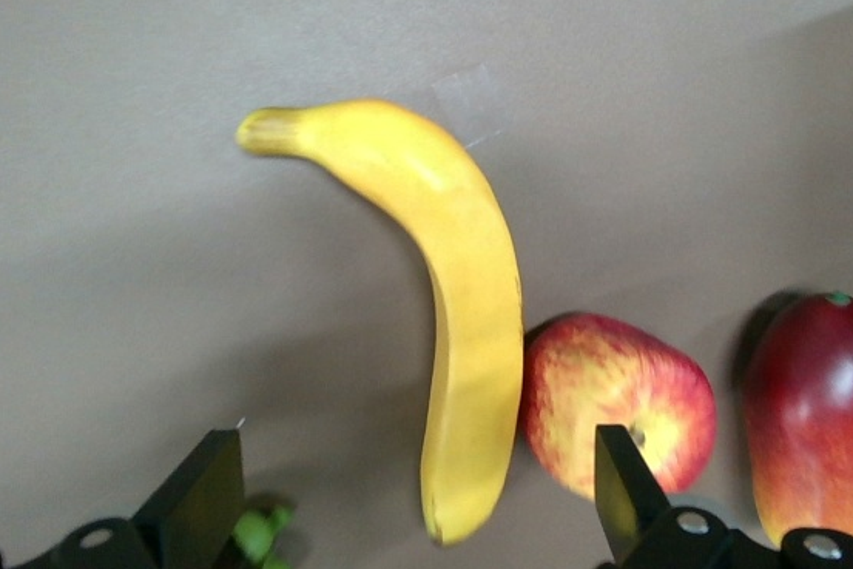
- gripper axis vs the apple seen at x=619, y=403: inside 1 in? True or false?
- false
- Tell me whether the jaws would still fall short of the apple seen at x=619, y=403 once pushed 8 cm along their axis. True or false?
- false
